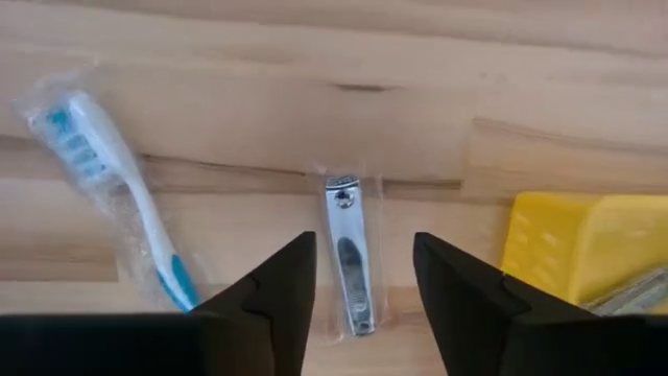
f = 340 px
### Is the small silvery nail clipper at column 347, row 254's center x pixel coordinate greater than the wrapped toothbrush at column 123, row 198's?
yes

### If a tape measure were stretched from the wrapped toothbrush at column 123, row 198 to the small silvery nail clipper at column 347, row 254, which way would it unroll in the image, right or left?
right

